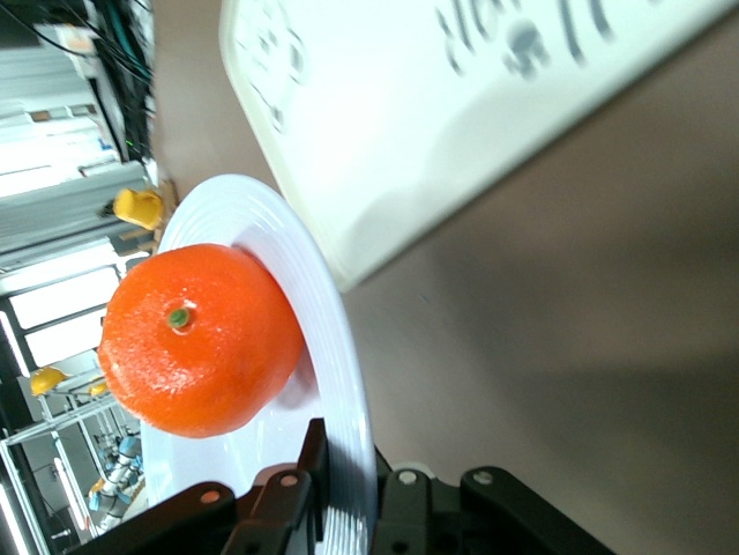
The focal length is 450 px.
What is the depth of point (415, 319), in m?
0.331
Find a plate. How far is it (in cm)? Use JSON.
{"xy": [234, 211], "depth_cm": 18.1}
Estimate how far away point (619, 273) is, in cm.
18.6
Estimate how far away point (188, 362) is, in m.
0.150
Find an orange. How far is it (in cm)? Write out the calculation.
Position in the image: (201, 343)
Endpoints: (127, 409), (266, 269)
Apparent size = √((266 - 127)² + (409 - 269)²) = 197 px
True size ≈ 7.0 cm
Distance = focal length × true size / apparent size = 450 × 7.0 / 197 = 16.0 cm
